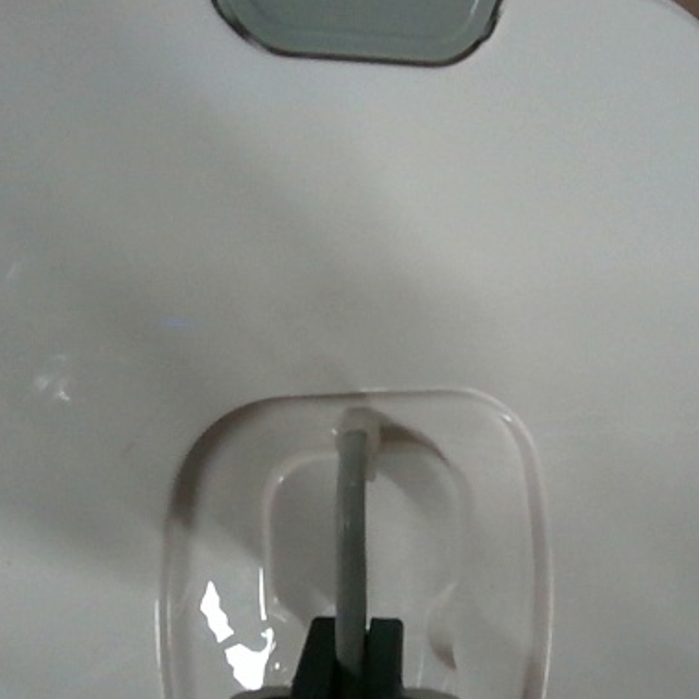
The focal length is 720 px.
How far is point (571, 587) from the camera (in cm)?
17.9
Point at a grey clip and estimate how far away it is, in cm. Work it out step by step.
Pixel: (359, 13)
Edges: (221, 15), (495, 15)
Span in the image = 495 - 221 = 274 px
Real span ≈ 6.0 cm
Distance = focal length × real span / span in the image = 720 × 6.0 / 274 = 15.8 cm
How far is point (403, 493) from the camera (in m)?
0.173
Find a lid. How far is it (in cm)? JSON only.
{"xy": [286, 225], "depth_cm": 15.6}
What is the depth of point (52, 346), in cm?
15.6
